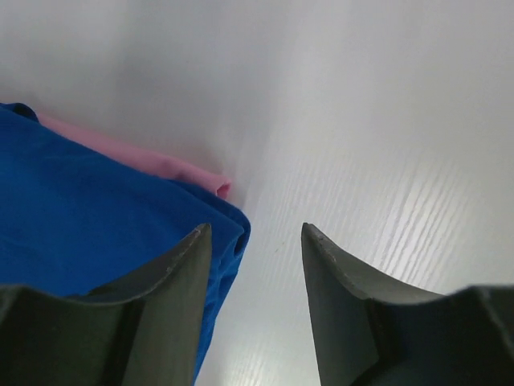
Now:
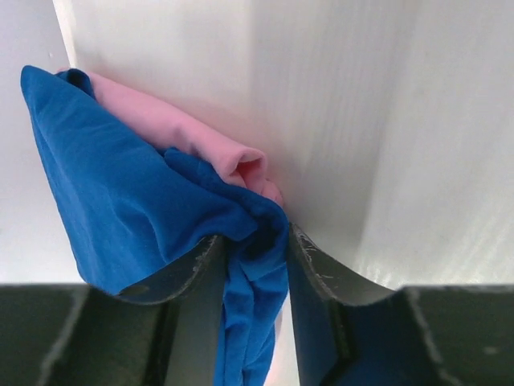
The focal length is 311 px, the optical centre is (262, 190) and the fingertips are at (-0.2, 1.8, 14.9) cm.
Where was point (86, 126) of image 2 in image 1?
[70, 155]
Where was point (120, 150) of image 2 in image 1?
[127, 175]
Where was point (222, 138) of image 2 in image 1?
[202, 170]
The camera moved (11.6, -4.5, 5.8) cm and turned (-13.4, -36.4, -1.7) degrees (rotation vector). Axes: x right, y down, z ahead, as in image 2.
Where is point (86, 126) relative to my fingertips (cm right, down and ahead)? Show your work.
In image 1: (70, 155)
Lens distortion: small
Corrected for the turn = (70, 155) rotated by (13.4, 36.4, 1.7) degrees = (287, 85)
Shift in x = 287 - 86 = 201 px
Pixels from centre = 287 - 262 = 25 px
Depth = (focal length * move right - pixels from centre * move ahead) / shift = (311 * 11.6 - 25 * 5.8) / 201 = (3607.6 - 145) / 201 = 3462.6 / 201 = 17.2 cm
Right of the camera: about -9.9 cm
Down from the camera: about -3.6 cm
From the fingertips = (right, down, depth) - fingertips = (-9.9, -3.6, 17.2) - (-0.2, 1.8, 14.9) = (-9.7, -5.4, 2.3) cm
Would closing now pinch that exact spot? no
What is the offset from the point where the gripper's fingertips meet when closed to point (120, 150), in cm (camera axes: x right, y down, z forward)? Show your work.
In image 1: (127, 175)
Lens distortion: small
Corrected for the turn = (127, 175) rotated by (13.4, 36.4, 1.7) degrees = (335, 100)
Shift in x = 335 - 120 = 215 px
Pixels from centre = 335 - 262 = 73 px
Depth = (focal length * move right - pixels from centre * move ahead) / shift = (311 * 11.6 - 73 * 5.8) / 215 = (3607.6 - 423.4) / 215 = 3184.2 / 215 = 14.8 cm
Right of the camera = (x - centre x) * depth / focal length = (120 - 262) * 14.8 / 311 = -6.8 cm
Down from the camera = (y - centre y) * depth / focal length = (150 - 190) * 14.8 / 311 = -1.9 cm
From the fingertips = (right, down, depth) - fingertips = (-6.8, -1.9, 14.8) - (-0.2, 1.8, 14.9) = (-6.6, -3.7, -0.1) cm
Would closing now pinch that exact spot? no
